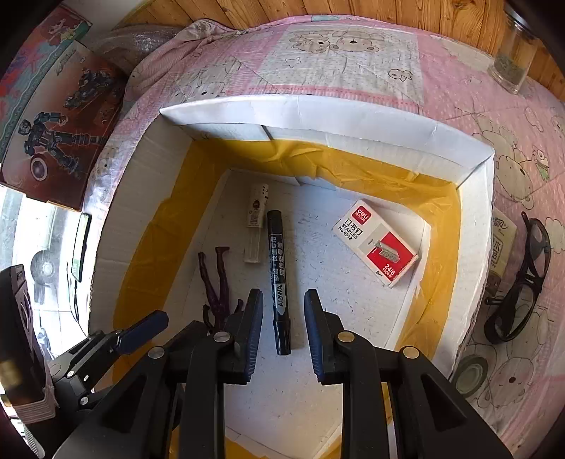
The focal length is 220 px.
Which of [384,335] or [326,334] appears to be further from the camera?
[384,335]

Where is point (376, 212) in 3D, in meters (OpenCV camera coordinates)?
(0.083, -0.024, 0.178)

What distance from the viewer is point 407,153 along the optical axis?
0.312ft

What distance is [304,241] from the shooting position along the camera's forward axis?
0.660ft

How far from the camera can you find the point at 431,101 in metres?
0.179

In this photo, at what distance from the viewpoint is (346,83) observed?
21.9 centimetres

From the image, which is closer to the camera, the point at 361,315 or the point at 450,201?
the point at 450,201

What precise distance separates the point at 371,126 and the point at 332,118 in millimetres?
19

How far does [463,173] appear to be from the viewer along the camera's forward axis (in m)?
0.083

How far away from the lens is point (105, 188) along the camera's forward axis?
0.364 meters

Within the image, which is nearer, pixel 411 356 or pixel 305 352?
pixel 411 356

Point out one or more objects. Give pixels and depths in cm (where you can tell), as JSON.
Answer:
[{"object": "pink bed cover", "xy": [338, 53]}, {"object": "white cardboard box", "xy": [317, 113], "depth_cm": 9.2}, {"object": "black marker", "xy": [277, 278], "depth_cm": 19.3}]

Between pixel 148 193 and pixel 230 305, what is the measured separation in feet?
0.440

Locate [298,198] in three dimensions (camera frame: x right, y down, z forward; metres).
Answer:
(0.016, -0.040, 0.210)

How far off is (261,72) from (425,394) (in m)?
0.393

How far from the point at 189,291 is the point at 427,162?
0.834 ft

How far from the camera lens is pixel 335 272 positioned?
0.615 ft

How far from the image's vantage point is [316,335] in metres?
0.084
